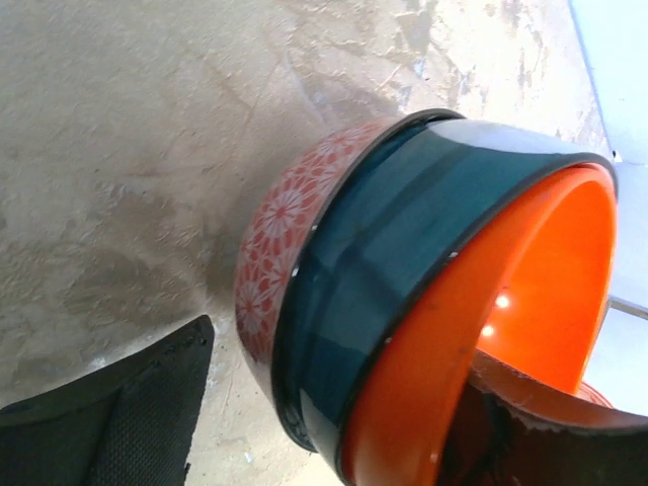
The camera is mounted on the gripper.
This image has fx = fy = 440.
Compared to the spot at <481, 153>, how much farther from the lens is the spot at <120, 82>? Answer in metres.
My estimate is 0.022 m.

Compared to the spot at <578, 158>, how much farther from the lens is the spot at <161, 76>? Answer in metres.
My estimate is 0.030 m.

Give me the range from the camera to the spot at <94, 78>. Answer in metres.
That's 0.109 m.

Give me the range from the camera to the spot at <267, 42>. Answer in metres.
Roughly 0.141 m.

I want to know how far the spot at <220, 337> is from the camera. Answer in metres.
0.167 m or so.

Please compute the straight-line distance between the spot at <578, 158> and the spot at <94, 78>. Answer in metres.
0.115 m

